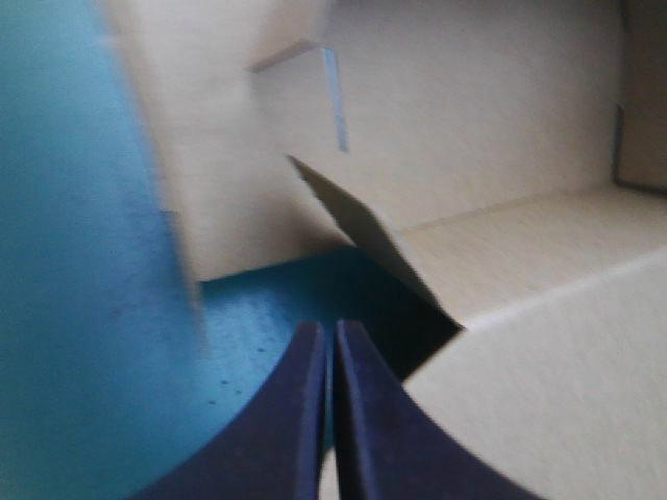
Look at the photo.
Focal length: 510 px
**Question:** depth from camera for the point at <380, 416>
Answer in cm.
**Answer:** 7.8 cm

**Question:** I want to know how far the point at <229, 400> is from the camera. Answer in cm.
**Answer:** 32.9 cm

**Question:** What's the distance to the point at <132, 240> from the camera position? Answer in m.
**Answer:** 0.353 m

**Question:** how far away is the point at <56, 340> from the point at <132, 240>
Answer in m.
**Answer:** 0.077 m

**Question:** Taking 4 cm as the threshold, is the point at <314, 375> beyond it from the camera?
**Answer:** Yes

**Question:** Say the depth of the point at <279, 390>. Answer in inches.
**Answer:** 3.4 in

